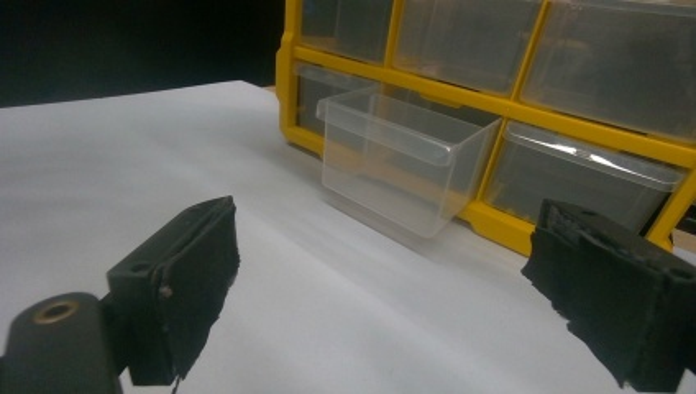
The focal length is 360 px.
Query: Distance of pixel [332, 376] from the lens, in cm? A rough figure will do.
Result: 20 centimeters
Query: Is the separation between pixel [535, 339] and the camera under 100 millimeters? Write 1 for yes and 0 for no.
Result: 0
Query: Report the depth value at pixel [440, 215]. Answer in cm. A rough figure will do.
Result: 27 centimeters
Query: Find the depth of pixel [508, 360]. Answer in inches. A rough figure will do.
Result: 9 inches
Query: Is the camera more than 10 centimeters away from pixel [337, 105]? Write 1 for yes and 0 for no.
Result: 1
